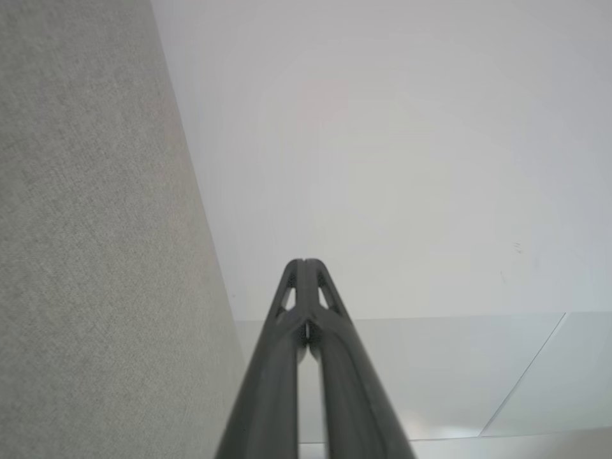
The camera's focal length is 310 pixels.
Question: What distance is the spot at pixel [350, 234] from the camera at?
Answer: About 0.667 meters.

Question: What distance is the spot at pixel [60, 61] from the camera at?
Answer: About 0.175 meters.

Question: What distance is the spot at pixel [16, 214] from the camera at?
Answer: About 0.147 meters.

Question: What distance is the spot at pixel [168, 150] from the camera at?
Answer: About 0.325 meters.

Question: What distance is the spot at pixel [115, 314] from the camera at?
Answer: About 0.221 meters.

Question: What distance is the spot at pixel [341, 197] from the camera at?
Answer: About 0.617 meters.

